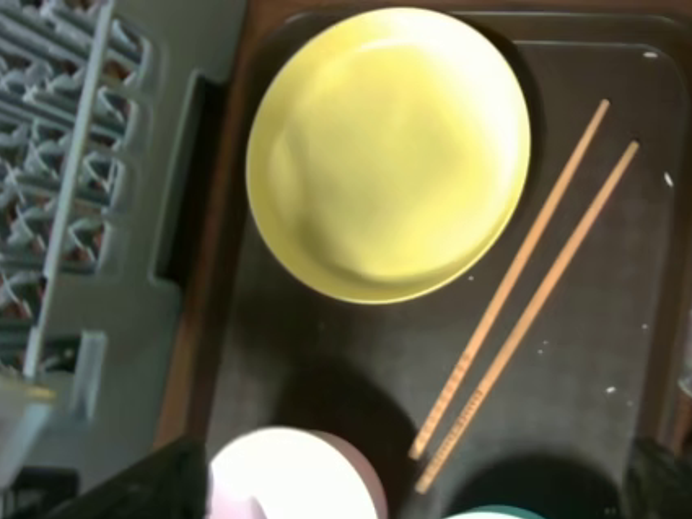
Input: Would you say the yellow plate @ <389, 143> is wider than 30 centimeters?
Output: No.
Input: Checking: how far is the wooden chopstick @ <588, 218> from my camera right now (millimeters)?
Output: 303 millimeters.
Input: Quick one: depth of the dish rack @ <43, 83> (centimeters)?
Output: 42.0 centimeters.
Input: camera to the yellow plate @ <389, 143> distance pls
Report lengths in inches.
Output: 13.5 inches.
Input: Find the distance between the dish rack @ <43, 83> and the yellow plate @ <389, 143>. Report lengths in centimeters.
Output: 30.0 centimeters.
